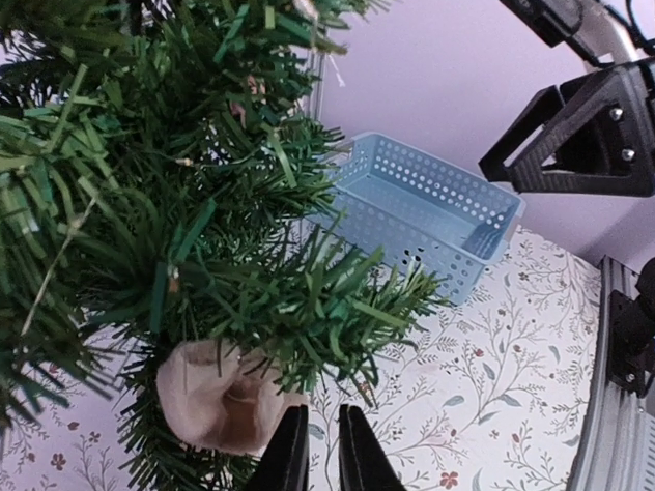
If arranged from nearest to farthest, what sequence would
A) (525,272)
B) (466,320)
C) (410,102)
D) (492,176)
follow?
(492,176) → (466,320) → (525,272) → (410,102)

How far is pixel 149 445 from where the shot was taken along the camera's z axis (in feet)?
0.396

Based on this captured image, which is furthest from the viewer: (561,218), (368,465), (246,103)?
(561,218)

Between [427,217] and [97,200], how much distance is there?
0.539 metres

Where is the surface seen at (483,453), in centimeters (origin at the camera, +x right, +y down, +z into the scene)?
(14.7, 19.6, 27.2)

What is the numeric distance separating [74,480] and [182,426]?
25.5 cm

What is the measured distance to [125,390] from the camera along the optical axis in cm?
28.1

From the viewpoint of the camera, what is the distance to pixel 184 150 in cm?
9.0

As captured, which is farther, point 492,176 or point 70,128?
point 492,176

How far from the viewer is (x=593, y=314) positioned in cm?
42.3

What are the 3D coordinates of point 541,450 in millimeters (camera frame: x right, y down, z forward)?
(216, 207, 271)

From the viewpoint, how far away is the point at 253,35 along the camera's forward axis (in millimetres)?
75

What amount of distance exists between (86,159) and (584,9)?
9.18 inches

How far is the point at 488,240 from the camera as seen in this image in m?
0.524

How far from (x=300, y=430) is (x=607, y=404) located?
444 millimetres

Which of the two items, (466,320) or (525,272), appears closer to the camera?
(466,320)

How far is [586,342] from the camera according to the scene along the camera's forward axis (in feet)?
1.252

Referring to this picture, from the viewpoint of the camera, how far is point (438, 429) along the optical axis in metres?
0.292

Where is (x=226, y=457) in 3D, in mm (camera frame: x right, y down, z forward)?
(-41, 86, 122)

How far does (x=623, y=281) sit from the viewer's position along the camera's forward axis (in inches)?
19.38

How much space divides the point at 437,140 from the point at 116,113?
68.5 centimetres

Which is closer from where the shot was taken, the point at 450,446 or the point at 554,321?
the point at 450,446
